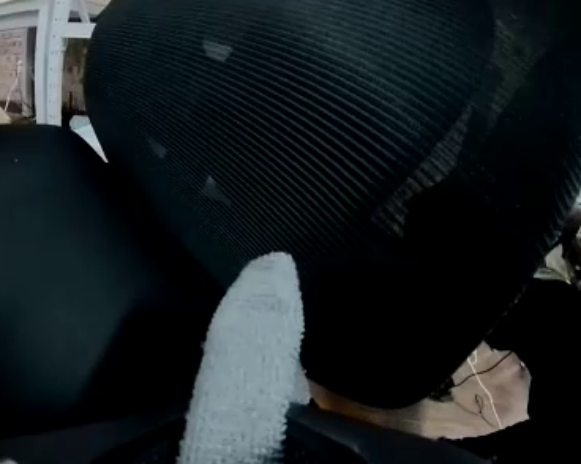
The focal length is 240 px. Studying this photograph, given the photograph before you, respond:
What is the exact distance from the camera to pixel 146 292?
0.447 ft

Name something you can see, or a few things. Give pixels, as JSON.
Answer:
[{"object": "curved mesh backrest", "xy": [370, 87]}]

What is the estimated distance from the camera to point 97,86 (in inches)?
8.05

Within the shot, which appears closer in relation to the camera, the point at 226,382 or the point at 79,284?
the point at 226,382

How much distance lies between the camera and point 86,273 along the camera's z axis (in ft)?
0.385

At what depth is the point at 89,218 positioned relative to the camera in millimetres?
157

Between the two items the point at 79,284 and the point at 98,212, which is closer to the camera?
the point at 79,284

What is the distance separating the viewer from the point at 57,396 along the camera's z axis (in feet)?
0.195

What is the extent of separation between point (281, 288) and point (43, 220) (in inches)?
7.53

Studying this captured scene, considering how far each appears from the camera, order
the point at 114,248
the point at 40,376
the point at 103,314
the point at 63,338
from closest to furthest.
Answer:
the point at 40,376
the point at 63,338
the point at 103,314
the point at 114,248

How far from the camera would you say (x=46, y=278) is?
96 mm

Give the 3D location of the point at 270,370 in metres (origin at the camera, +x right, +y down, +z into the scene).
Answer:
(-0.005, 0.043, 0.066)

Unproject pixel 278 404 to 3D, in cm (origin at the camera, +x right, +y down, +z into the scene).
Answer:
(-0.2, 5.2, 6.1)

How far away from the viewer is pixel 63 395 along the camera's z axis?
62mm

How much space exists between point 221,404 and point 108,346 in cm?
8.8

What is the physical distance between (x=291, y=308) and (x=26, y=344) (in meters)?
0.135

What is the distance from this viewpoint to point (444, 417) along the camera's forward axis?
73.7cm
